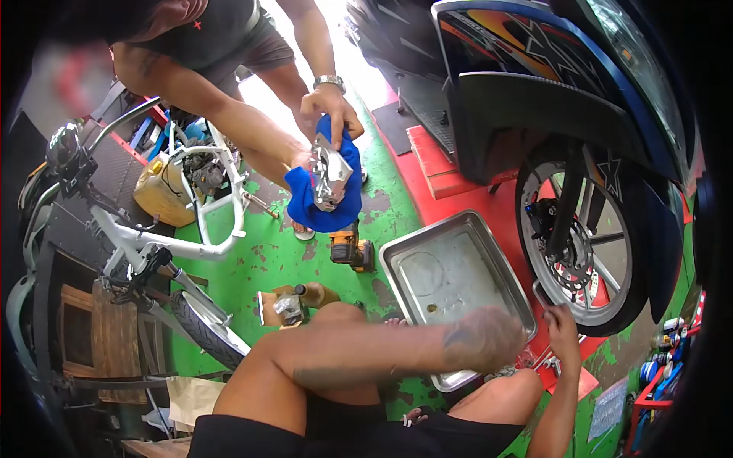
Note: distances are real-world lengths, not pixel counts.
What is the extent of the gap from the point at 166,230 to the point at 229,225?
2.246 feet

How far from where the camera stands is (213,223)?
1.202 meters

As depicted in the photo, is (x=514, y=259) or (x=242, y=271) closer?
(x=514, y=259)

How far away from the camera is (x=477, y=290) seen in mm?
606

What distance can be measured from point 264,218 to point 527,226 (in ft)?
3.655

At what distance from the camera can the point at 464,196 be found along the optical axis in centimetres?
74.0

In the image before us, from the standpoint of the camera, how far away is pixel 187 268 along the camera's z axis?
116.8cm

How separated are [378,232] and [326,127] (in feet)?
1.946

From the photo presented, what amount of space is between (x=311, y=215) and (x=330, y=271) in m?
0.563

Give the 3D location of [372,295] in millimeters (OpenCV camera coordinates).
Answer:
(62, 226, 843)

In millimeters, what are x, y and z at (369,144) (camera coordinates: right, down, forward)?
(67, -455, 1138)

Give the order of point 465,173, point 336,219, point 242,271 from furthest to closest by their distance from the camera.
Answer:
point 242,271 → point 465,173 → point 336,219

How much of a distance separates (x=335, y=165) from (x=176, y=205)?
49.33 inches

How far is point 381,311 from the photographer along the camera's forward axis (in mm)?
804

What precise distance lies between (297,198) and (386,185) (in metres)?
0.700

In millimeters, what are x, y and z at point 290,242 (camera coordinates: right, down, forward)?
(-290, 37, 1016)

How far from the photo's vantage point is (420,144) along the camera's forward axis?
65.0 cm

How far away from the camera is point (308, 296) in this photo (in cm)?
69.8

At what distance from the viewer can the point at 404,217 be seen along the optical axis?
927mm

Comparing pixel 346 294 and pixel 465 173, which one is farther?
pixel 346 294

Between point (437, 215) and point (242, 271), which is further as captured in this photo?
point (242, 271)

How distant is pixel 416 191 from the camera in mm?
791

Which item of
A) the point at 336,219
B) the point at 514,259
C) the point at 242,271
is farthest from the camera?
the point at 242,271
